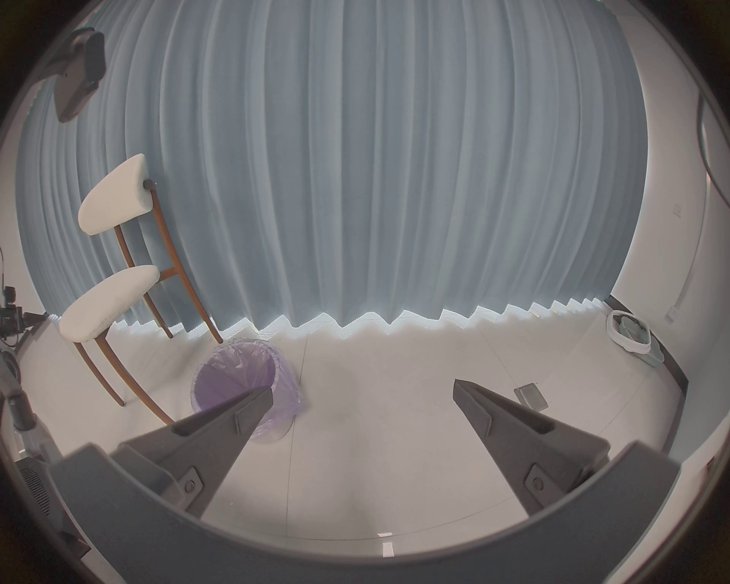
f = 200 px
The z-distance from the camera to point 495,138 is 468 mm.
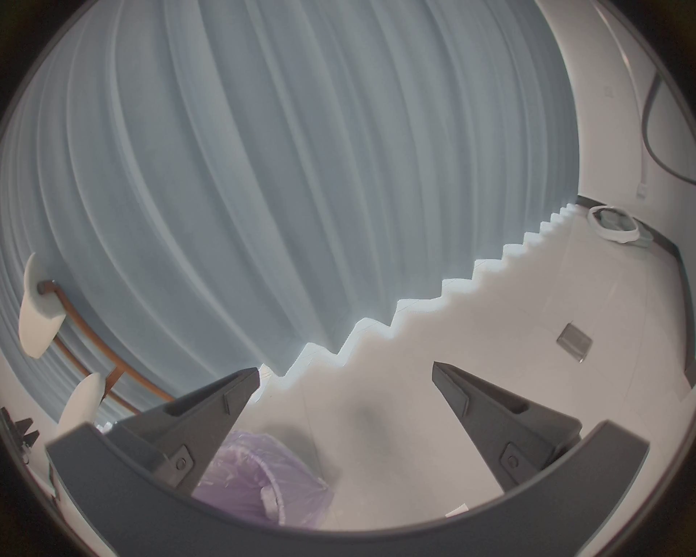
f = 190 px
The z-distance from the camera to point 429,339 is 569 mm.
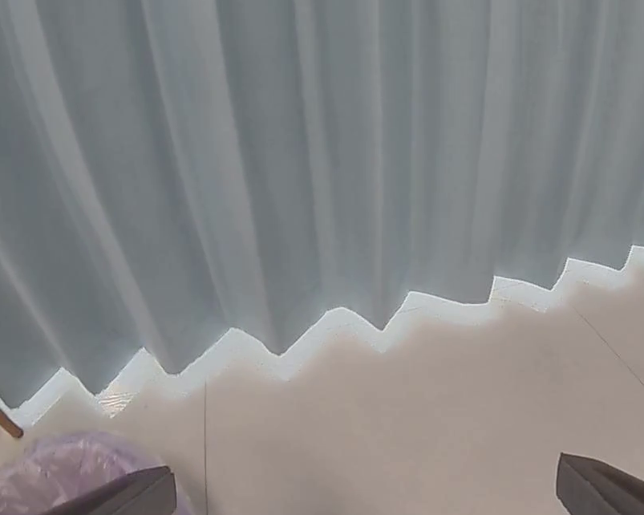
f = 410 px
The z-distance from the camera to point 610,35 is 540 mm.
